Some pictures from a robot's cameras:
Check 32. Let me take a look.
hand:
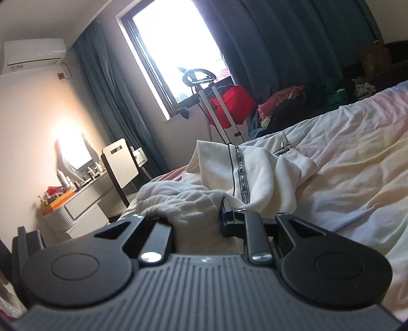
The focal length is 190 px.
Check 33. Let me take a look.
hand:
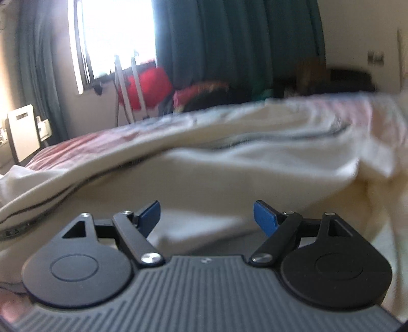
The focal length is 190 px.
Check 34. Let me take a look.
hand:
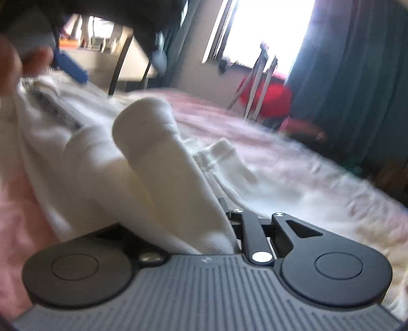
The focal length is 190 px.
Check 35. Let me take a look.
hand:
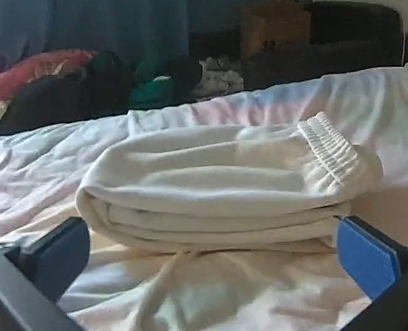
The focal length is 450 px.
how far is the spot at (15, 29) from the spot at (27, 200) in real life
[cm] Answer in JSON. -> {"result_cm": 126}
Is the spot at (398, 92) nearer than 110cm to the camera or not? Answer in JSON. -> {"result": true}
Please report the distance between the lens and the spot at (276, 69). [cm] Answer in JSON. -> {"result_cm": 137}
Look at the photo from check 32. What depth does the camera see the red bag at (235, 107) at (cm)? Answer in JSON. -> {"result_cm": 132}
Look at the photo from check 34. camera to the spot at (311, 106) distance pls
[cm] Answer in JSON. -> {"result_cm": 134}
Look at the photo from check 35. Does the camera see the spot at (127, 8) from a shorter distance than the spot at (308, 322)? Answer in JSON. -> {"result": false}
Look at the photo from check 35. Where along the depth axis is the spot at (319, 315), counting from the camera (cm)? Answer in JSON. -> {"result_cm": 36}
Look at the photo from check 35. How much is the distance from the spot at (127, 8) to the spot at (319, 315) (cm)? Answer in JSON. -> {"result_cm": 167}
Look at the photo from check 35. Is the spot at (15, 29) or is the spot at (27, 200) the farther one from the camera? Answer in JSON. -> {"result": "spot at (15, 29)"}
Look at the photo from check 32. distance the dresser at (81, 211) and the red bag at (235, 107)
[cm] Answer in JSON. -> {"result_cm": 134}
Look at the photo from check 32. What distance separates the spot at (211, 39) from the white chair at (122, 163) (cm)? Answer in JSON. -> {"result_cm": 142}
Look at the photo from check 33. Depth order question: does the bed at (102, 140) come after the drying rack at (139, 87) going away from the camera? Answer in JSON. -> {"result": false}
